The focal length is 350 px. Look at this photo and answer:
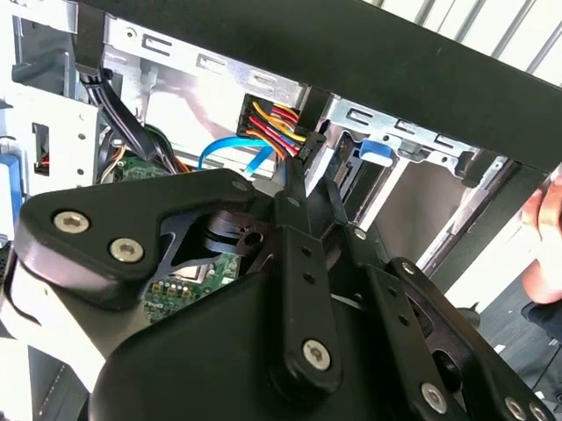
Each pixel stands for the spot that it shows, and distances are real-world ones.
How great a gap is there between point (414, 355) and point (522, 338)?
2415mm

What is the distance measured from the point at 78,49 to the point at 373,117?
0.417ft

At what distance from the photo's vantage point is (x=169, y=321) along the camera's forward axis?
69 mm

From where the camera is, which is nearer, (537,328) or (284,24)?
(284,24)

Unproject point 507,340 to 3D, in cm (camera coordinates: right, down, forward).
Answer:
(129.7, 76.1, 196.3)

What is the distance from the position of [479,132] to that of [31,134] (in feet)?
0.69

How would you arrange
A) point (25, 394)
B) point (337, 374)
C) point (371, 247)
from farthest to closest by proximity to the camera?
point (25, 394)
point (371, 247)
point (337, 374)

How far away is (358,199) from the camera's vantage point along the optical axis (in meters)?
0.20

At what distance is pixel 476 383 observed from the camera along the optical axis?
91 millimetres

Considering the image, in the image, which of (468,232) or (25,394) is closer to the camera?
(468,232)

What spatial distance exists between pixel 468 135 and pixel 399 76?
4.6 centimetres

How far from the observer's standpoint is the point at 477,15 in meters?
0.29

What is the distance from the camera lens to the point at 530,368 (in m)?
2.12

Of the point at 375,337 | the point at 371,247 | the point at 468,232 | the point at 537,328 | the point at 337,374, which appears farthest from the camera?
the point at 537,328

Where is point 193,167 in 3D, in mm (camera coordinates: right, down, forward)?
(-84, -39, 338)

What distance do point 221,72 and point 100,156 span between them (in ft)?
0.52

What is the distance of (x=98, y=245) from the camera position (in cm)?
7.1

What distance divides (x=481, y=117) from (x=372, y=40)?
0.06 meters

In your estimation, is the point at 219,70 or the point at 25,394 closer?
the point at 219,70

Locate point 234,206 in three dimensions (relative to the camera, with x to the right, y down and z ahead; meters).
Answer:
(-0.014, 0.000, 0.107)

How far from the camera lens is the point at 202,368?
0.06 m

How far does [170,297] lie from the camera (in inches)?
17.11

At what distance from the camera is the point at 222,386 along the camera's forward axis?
61 millimetres
